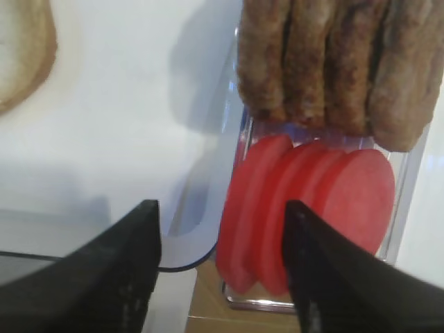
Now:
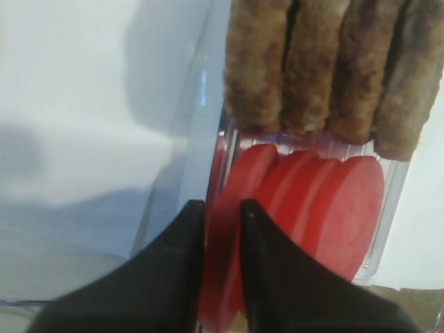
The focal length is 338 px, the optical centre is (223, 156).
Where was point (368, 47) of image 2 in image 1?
[349, 49]
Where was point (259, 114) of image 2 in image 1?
[264, 99]
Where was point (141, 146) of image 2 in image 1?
[179, 141]
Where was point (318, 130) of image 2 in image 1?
[317, 117]
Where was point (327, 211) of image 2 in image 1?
[331, 190]
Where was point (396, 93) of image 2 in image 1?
[381, 86]
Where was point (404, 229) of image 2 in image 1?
[420, 227]
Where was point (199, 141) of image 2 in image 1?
[226, 138]
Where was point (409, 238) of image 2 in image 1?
[426, 236]
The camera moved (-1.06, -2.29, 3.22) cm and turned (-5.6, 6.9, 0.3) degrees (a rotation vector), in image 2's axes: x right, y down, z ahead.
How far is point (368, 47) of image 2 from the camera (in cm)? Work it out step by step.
Match in image 1: (349, 49)
Lens distortion: small
Without the rotation = (349, 49) rotated by (5.6, -6.9, -0.3) degrees = (307, 16)
Shift in x = 307 - 368 = -61 px
Pixels from centre = 307 - 223 = 84 px
Depth = (focal length * move right - pixels from centre * move ahead) / shift = (338 * (-1.06) - 84 * 3.22) / (-61) = (-358.28 - 270.48) / (-61) = -628.76 / (-61) = 10.3 cm
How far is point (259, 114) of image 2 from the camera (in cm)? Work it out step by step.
Match in image 1: (264, 99)
Lens distortion: small
Without the rotation = (264, 99) rotated by (5.6, -6.9, -0.3) degrees = (223, 65)
Shift in y = 65 - 114 = -49 px
Pixels from centre = 65 - 156 = -91 px
Depth = (focal length * move down - pixels from centre * move ahead) / shift = (338 * (-2.29) - (-91) * 3.22) / (-49) = (-774.02 - (-293.02)) / (-49) = -481 / (-49) = 9.8 cm
